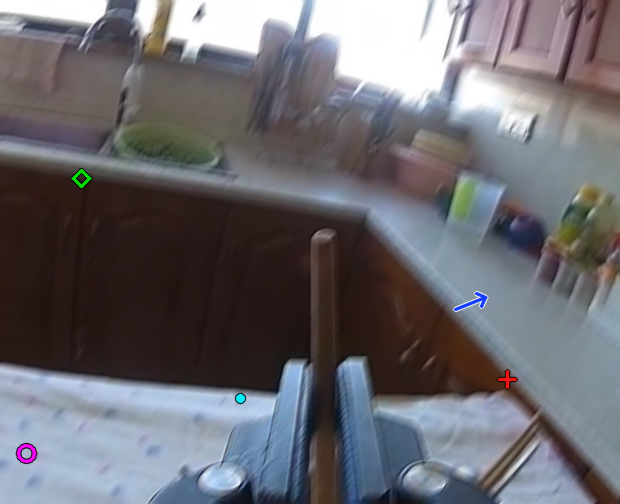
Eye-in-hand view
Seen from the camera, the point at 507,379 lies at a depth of 78.5 centimeters.
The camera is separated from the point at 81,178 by 119.2 centimeters.
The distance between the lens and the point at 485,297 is 99.4 centimeters.
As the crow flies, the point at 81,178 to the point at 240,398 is 81.8 centimeters.
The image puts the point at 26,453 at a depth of 43.5 centimeters.
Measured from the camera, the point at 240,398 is 60.9 centimeters away.
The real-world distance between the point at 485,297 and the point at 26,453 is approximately 83.0 centimeters.
